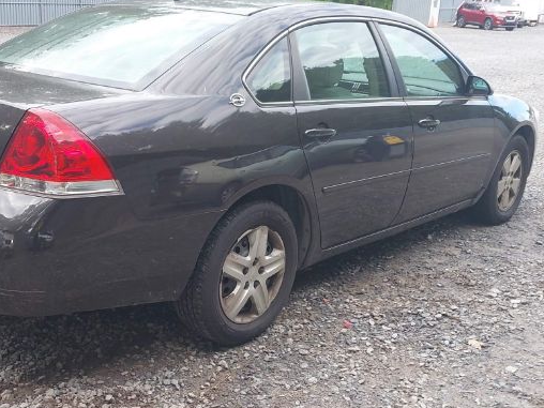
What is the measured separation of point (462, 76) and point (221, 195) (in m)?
2.62

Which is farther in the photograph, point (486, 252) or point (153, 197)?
point (486, 252)

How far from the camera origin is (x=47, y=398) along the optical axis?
10.0 feet

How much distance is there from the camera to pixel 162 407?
10.2ft

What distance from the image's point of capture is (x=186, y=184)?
3164 millimetres

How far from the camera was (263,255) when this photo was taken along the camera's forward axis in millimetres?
3690

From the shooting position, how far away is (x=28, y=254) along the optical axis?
9.10 ft

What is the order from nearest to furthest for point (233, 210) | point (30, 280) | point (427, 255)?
1. point (30, 280)
2. point (233, 210)
3. point (427, 255)

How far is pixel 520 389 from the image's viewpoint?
3.54 meters

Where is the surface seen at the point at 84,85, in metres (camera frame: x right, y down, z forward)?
(-0.86, -0.54, 3.31)

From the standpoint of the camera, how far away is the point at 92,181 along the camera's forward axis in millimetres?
2852

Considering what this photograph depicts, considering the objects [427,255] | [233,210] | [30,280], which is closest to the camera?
[30,280]

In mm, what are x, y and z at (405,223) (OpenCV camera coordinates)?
(844, 123, 4792)

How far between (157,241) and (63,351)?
32.6 inches

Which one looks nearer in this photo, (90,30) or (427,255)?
(90,30)

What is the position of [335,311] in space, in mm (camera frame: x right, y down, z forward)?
(357, 606, 4221)

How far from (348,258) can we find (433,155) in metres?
0.89

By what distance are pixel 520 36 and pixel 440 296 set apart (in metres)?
34.0

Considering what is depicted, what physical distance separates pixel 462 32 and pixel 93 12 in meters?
35.5

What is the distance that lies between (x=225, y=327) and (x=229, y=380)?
276 millimetres

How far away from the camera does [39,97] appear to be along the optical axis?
301 centimetres

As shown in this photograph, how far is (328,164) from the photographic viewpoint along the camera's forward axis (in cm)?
392

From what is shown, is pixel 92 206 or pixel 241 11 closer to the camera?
pixel 92 206
